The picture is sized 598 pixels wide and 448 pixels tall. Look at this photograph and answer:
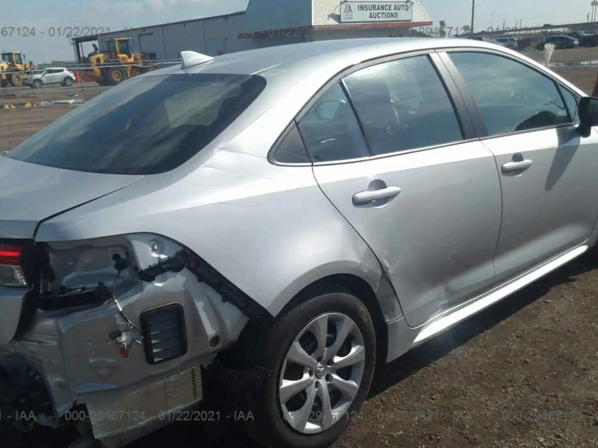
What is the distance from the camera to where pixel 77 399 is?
2.25 m

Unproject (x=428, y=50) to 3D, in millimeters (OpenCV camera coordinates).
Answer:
(703, -944, 3595)

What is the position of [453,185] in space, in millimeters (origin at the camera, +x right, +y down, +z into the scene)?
(788, -194, 3327)

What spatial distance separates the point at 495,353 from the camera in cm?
376

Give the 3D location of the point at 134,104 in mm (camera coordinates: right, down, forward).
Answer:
(-822, -595, 3215)

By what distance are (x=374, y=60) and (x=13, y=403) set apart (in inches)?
90.0

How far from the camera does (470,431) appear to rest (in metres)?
3.02

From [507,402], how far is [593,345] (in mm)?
867

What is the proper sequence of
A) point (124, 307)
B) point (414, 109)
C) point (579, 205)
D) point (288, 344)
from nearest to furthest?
point (124, 307), point (288, 344), point (414, 109), point (579, 205)

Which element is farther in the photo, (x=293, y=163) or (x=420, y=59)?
(x=420, y=59)

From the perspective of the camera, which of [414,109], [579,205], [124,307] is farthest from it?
[579,205]

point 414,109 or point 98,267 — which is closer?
point 98,267

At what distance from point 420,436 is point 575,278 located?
239 cm

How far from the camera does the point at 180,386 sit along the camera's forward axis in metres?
2.42

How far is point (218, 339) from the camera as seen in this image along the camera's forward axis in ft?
7.92

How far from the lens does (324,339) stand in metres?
2.76

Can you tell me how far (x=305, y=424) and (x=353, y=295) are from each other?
61 centimetres

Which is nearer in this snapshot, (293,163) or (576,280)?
(293,163)

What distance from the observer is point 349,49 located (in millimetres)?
3302

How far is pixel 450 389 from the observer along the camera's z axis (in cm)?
340

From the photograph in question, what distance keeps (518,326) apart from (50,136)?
2.98m

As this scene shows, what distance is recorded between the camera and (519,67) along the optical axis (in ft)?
13.6

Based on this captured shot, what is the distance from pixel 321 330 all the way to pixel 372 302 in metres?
0.38
